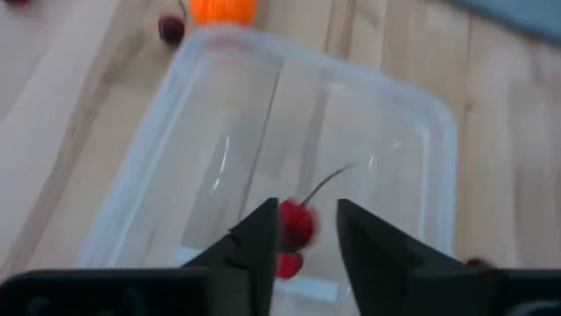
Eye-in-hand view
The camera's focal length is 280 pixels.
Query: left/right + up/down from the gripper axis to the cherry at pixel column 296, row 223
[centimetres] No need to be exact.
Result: 0 centimetres left; 1 centimetre down
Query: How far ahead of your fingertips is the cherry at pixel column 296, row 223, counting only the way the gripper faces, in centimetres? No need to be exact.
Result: 1 centimetre
